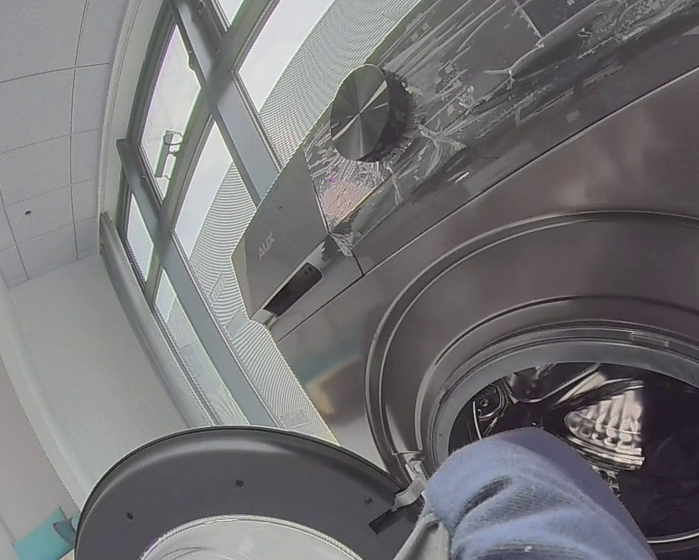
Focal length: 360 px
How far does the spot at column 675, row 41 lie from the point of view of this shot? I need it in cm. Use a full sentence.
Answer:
In this image, the depth of the spot at column 675, row 41 is roughly 9.6 cm.
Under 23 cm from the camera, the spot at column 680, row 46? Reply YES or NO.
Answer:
YES
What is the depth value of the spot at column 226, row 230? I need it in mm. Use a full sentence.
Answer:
Seen from the camera, the spot at column 226, row 230 lies at a depth of 2062 mm.
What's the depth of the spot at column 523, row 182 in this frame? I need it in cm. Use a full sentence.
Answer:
From the lens, the spot at column 523, row 182 is about 17.0 cm away.
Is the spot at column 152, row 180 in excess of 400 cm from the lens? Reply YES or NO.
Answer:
NO
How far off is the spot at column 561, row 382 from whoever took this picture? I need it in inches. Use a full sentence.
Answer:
In camera coordinates, the spot at column 561, row 382 has a depth of 19.0 in.
